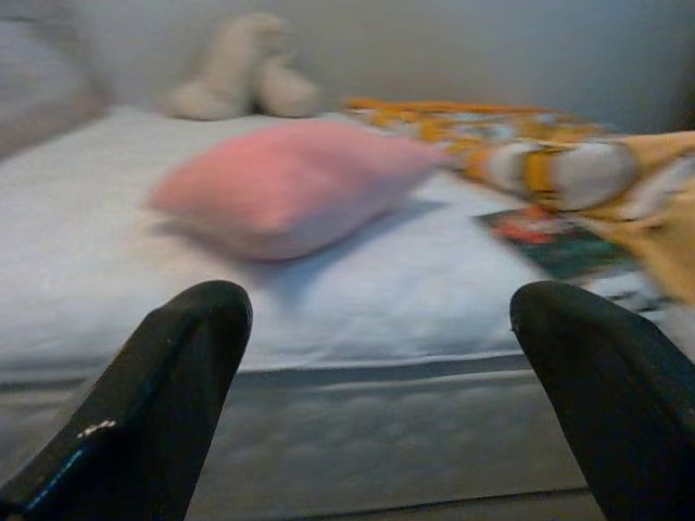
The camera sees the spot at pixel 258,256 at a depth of 48.7 centimeters.
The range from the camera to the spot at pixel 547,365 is 9.0 centimeters.
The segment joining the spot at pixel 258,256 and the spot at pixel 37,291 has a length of 24.7 centimeters.
